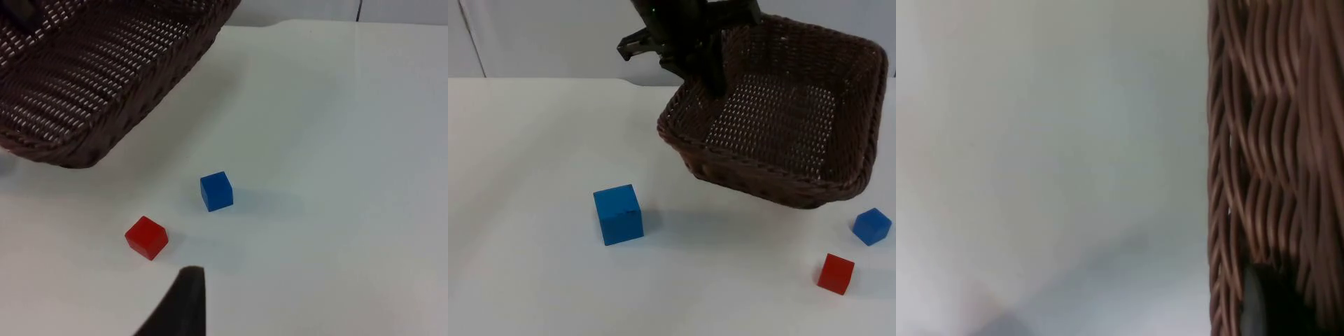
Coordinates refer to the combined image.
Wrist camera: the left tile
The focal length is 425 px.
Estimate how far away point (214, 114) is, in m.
0.58
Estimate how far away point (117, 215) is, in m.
0.48
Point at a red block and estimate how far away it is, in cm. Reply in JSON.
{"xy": [145, 237], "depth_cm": 43.0}
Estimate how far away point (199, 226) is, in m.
0.47
